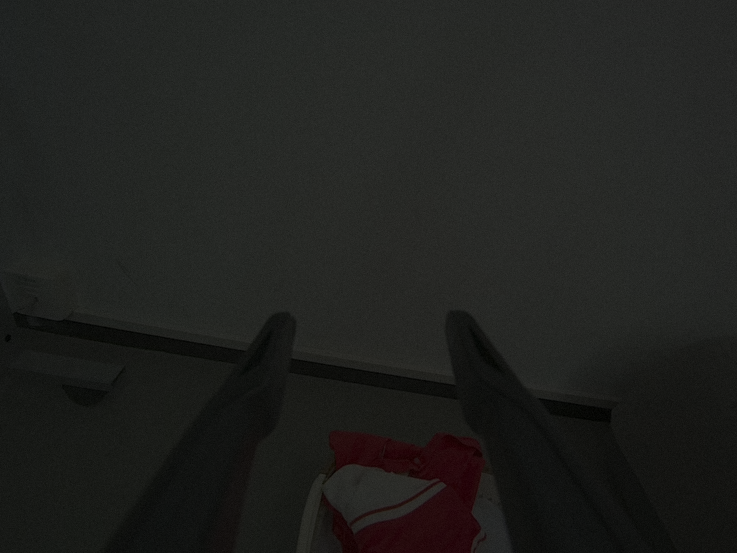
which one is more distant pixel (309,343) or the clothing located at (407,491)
pixel (309,343)

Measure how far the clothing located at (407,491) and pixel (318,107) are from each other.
50.3 cm

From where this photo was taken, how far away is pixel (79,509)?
46.8 cm

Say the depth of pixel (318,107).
51.8 cm

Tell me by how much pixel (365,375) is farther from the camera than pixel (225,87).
24.6 cm

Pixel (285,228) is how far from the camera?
60.6 cm

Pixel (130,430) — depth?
57.9 cm

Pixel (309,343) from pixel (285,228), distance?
23.8 cm

